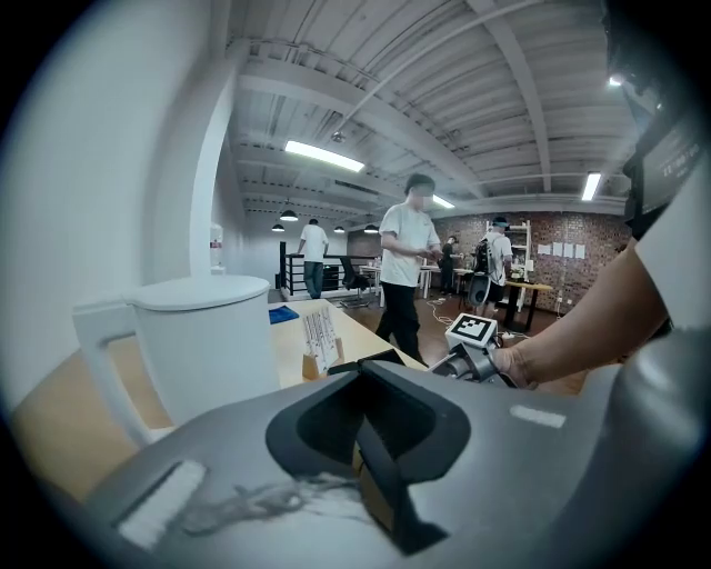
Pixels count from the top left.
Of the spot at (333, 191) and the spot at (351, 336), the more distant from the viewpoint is the spot at (333, 191).
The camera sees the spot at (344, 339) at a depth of 0.49 m.
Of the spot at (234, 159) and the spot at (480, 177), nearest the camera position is the spot at (234, 159).
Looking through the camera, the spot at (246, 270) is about 4.70 m away.
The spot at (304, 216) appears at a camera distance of 5.27 m.
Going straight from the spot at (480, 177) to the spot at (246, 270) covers 6.89 m.
